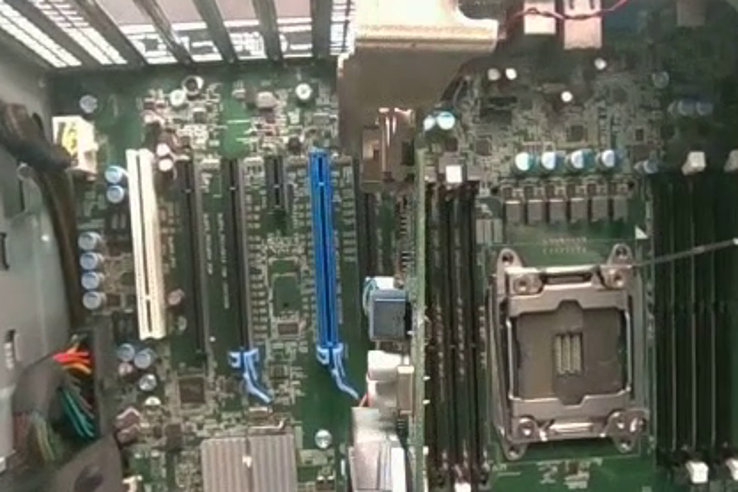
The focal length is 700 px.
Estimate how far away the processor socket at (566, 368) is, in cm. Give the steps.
Physical size ≈ 8.3 cm
Edges: (559, 267), (571, 439)
Size in pixels = √((571 - 559)² + (439 - 267)²) = 172 px
Distance from the camera = focal length × physical size / size in pixels = 700 × 8.3 / 172 = 33.8 cm
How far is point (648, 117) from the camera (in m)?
0.333
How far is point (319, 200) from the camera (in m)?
0.322
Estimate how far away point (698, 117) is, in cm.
33.3
